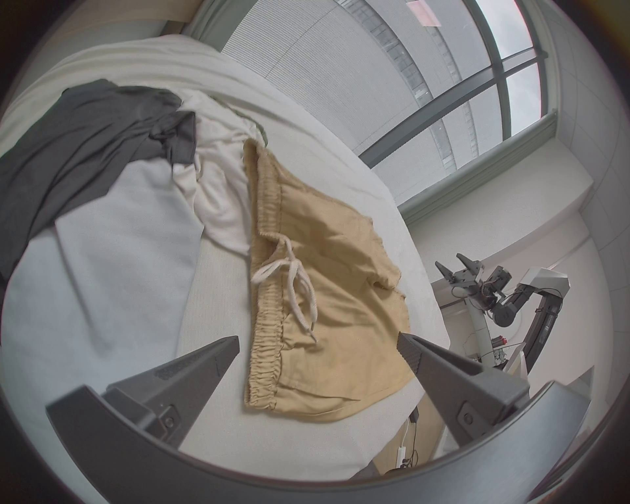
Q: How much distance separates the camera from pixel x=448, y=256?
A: 166.0 cm
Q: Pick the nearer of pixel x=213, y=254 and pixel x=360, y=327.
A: pixel x=213, y=254
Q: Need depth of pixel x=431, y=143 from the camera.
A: 120.3 cm
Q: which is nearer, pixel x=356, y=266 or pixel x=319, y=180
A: pixel x=356, y=266
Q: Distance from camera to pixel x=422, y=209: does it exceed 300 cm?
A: no
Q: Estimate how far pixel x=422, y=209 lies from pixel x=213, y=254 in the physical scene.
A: 212.5 cm
